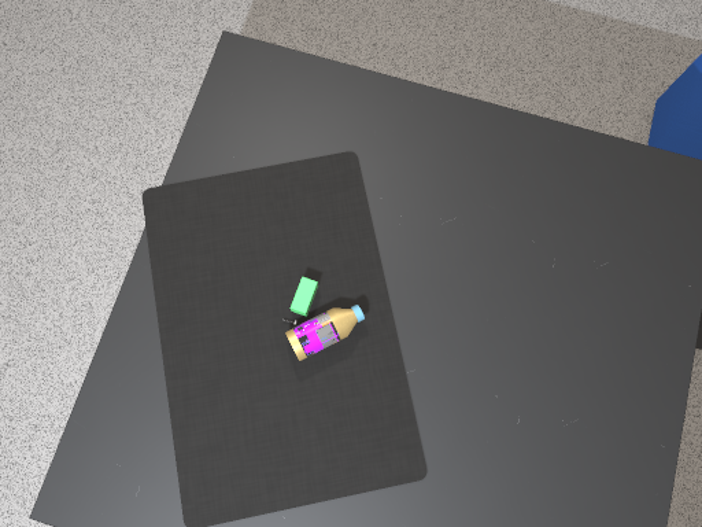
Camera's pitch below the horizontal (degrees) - 76°
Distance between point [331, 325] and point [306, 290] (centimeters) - 8.5 cm
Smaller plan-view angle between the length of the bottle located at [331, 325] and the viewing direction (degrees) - 61°
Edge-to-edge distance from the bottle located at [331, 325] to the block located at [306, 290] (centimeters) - 1.3 cm
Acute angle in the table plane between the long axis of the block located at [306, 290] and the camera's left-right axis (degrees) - 71°
